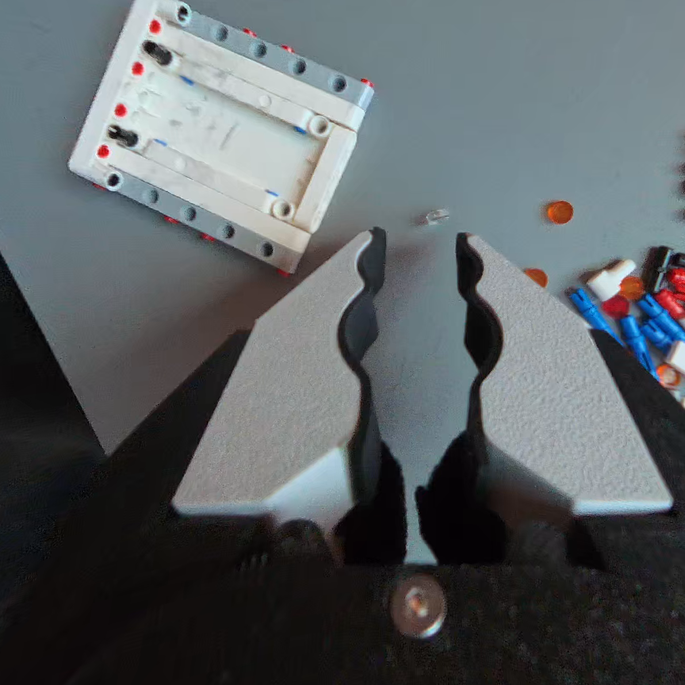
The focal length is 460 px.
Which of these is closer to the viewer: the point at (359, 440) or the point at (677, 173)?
the point at (359, 440)

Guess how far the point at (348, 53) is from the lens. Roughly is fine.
16 centimeters

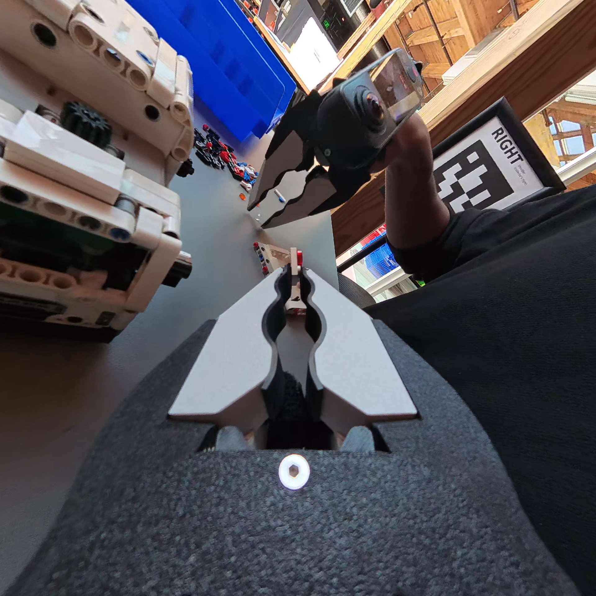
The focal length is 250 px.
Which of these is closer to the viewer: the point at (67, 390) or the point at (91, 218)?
the point at (91, 218)

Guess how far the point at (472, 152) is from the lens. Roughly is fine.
60 centimeters

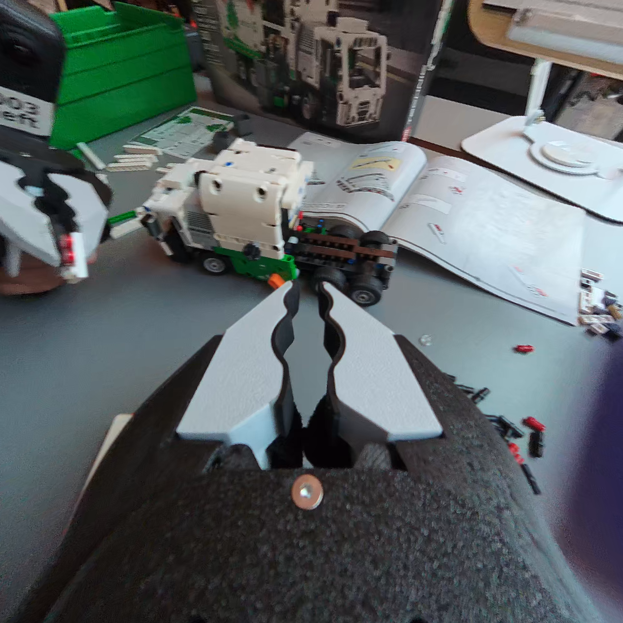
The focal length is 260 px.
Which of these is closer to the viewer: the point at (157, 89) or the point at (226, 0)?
the point at (226, 0)

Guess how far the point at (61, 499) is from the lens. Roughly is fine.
16 centimeters

